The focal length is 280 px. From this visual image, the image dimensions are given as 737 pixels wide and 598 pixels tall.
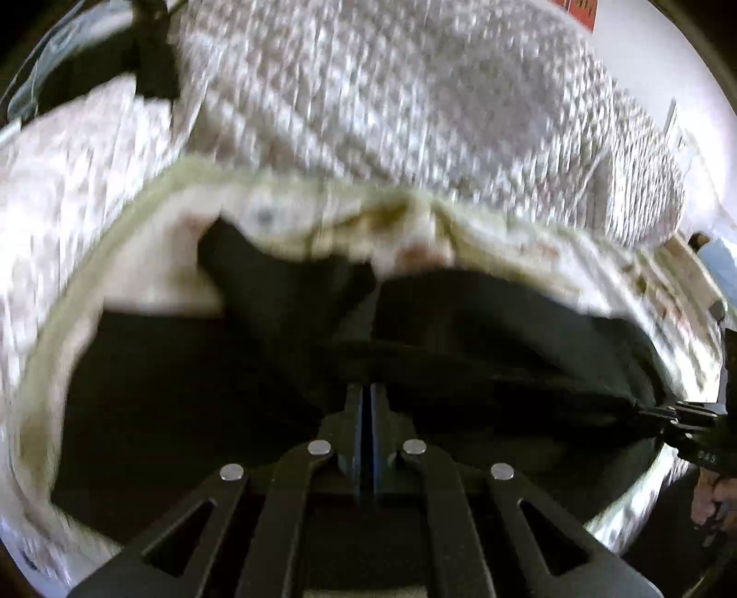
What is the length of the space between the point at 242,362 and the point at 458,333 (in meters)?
0.151

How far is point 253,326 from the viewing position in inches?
6.97

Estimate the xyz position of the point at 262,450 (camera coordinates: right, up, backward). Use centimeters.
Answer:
(-5.4, -7.1, -13.2)

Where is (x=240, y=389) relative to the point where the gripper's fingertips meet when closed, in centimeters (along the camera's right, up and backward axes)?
(-7.3, -0.9, -2.4)

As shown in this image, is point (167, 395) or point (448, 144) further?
point (448, 144)

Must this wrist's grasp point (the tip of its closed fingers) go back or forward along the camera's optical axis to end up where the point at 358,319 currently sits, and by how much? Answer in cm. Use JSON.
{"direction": "forward", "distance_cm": 6.0}

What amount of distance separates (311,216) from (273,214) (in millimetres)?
43

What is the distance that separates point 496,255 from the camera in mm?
335

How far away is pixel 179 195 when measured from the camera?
26.3 centimetres

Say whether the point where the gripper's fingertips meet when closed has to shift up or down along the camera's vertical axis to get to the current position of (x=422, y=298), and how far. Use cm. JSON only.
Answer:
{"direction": "up", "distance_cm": 4.8}

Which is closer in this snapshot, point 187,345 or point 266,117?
point 187,345

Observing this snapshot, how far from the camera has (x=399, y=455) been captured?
0.083 m

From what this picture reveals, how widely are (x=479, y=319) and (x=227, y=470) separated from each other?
0.200 meters

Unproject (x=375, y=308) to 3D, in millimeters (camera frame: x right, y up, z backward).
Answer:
(8, 5, -205)

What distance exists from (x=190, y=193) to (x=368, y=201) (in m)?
0.232

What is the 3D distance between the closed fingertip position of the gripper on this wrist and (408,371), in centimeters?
3.1

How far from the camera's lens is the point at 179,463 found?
0.370ft

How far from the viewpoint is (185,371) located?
0.151m

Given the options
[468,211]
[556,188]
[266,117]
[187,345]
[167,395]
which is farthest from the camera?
[556,188]

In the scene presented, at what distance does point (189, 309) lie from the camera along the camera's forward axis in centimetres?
18.0

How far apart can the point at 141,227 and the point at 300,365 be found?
229 millimetres

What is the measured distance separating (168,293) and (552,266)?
47.3 cm

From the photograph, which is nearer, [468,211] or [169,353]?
[169,353]

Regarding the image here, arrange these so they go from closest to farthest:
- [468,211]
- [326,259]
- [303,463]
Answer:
[303,463] → [326,259] → [468,211]

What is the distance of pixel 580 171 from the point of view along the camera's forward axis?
41.1cm

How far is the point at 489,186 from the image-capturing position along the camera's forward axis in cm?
43.9

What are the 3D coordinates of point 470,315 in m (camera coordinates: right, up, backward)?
(0.084, 0.001, -0.212)
